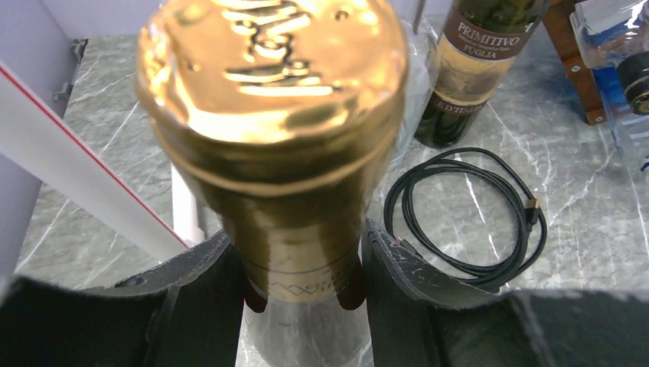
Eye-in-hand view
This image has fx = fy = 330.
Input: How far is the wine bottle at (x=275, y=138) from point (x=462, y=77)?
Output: The distance is about 0.307 m.
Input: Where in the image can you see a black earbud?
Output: This image doesn't seem to have a black earbud in it.
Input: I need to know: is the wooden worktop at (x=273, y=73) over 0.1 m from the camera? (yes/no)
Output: I don't see the wooden worktop anywhere in the frame.
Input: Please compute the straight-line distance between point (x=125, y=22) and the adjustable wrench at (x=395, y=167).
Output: I don't see the adjustable wrench anywhere in the frame.
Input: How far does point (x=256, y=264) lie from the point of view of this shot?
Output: Its depth is about 0.097 m.
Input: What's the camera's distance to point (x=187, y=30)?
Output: Depth: 0.063 m.
